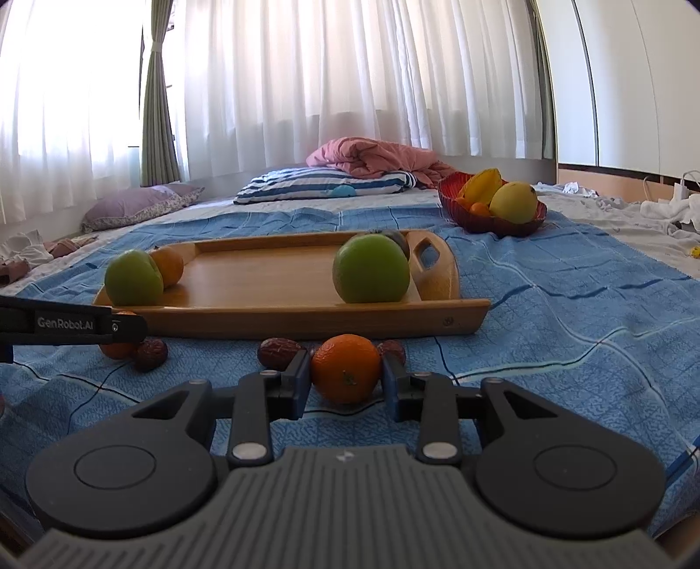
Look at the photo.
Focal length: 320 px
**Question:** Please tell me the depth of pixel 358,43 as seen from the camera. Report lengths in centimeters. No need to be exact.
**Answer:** 146

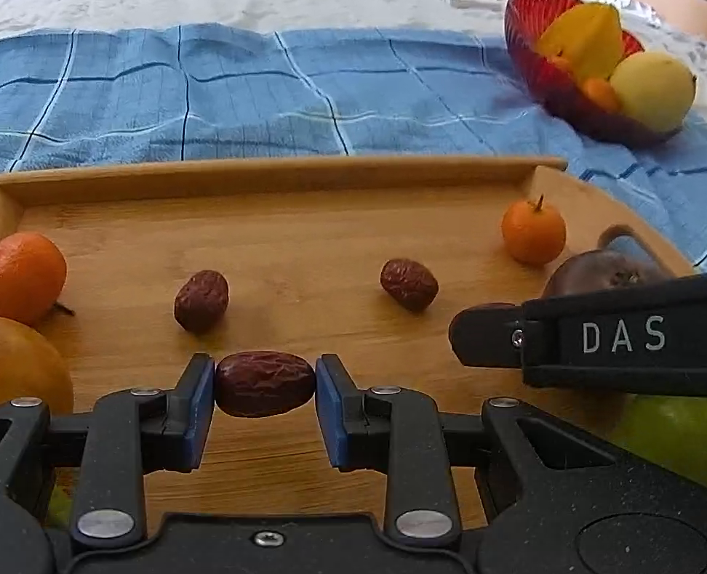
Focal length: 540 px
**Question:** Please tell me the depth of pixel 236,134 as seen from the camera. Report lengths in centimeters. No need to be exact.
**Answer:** 33

